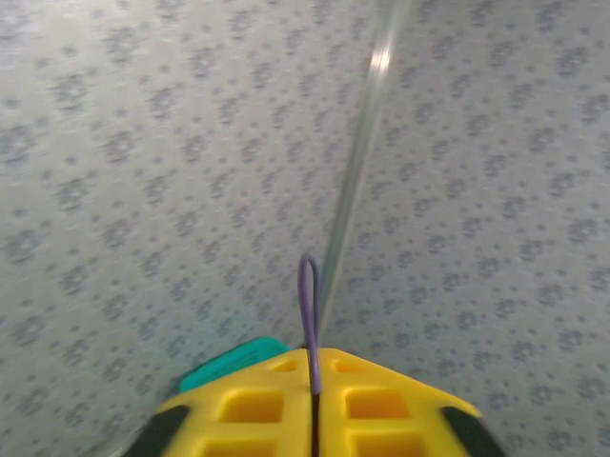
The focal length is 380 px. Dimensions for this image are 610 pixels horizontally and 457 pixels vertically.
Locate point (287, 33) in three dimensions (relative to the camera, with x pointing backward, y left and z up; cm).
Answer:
(-63.8, 3.8, 33.6)

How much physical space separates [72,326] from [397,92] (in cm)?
76.0

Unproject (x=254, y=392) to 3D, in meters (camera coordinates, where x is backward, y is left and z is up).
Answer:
(-0.071, 0.010, -0.031)

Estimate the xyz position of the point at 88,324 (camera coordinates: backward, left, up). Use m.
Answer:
(-0.573, 0.343, -0.147)

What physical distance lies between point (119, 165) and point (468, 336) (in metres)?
0.738

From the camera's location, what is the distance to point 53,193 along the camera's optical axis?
47.2cm

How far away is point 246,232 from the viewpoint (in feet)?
2.466

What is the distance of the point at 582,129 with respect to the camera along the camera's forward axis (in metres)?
0.618

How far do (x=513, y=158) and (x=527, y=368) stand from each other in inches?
16.13

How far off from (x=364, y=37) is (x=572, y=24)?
0.368 metres

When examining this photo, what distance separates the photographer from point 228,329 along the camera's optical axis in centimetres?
82.6

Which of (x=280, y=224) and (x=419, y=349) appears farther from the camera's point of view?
(x=419, y=349)

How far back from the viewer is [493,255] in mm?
740

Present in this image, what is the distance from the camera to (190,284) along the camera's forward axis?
69.4cm

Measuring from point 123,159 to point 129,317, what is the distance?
0.271m

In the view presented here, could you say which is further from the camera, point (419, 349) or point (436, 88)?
point (419, 349)

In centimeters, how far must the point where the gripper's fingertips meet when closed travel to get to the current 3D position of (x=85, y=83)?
49.9

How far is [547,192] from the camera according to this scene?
664 millimetres

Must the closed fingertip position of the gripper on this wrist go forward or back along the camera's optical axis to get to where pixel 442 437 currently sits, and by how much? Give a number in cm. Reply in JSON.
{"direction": "back", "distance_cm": 3.8}

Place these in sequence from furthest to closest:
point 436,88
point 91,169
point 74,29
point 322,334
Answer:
point 322,334 > point 436,88 > point 91,169 > point 74,29

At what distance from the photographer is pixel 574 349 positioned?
0.669 metres

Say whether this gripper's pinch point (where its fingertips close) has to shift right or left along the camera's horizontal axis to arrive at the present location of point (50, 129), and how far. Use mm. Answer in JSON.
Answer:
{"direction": "left", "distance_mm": 313}

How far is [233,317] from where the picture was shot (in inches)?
32.45

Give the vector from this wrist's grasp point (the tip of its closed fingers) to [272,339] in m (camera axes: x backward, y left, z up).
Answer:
(-0.803, 0.091, -0.229)

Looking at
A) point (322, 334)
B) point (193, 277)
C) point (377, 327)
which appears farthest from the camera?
point (322, 334)

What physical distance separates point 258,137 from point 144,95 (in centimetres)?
22.0
